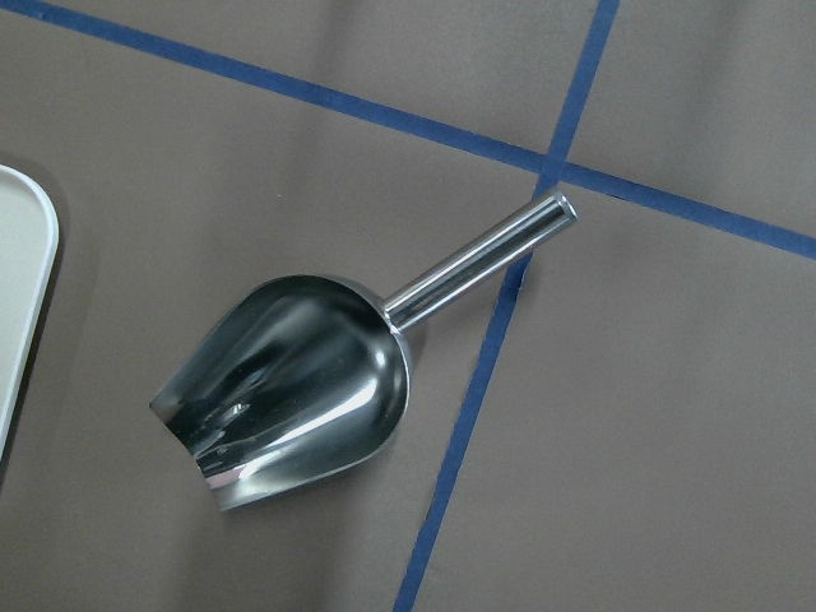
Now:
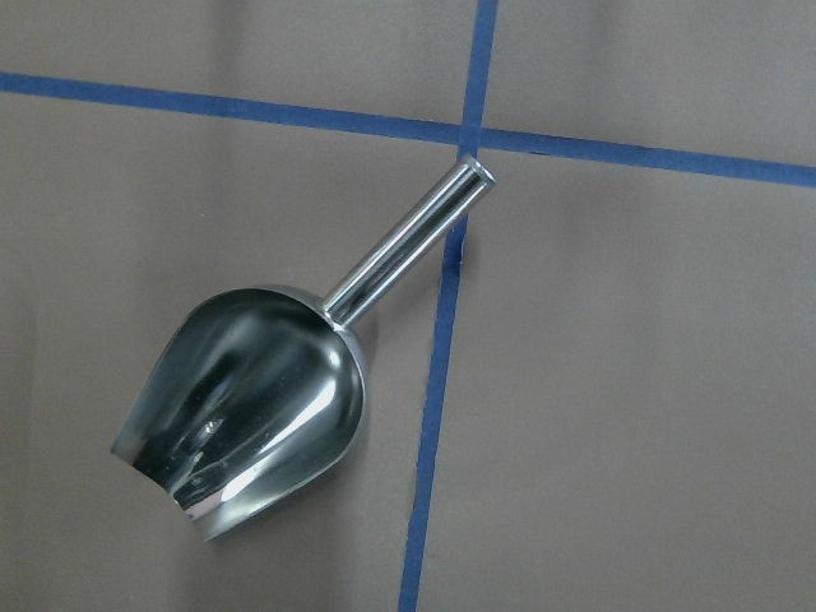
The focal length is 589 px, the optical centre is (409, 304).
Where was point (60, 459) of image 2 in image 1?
[95, 404]
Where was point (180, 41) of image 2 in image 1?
[290, 25]
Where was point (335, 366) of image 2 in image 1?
[380, 366]
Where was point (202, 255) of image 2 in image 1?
[270, 234]
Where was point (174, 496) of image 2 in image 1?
[197, 462]
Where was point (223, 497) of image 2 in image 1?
[245, 472]
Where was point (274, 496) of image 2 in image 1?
[298, 480]
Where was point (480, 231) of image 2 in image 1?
[544, 262]
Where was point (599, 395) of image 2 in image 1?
[631, 444]
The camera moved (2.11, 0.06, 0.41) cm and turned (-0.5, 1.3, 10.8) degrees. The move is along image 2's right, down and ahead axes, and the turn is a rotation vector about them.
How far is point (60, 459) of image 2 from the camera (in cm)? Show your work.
Same point in image 1: (95, 404)
Lens distortion: small
Without the rotation = (95, 404) rotated by (0.5, -1.3, -10.8) degrees = (103, 459)
Shift in x = 103 - 60 = 43 px
Pixels from centre = 103 - 409 = -306 px
Depth = (focal length * move right - pixels from centre * move ahead) / shift = (589 * 2.11 - (-306) * 0.41) / 43 = (1242.79 - (-125.46)) / 43 = 1368.25 / 43 = 31.8 cm
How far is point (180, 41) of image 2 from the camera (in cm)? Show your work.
Same point in image 1: (290, 25)
Lens distortion: small
Without the rotation = (290, 25) rotated by (0.5, -1.3, -10.8) degrees = (224, 46)
Shift in x = 224 - 180 = 44 px
Pixels from centre = 224 - 409 = -185 px
Depth = (focal length * move right - pixels from centre * move ahead) / shift = (589 * 2.11 - (-185) * 0.41) / 44 = (1242.79 - (-75.85)) / 44 = 1318.64 / 44 = 30.0 cm
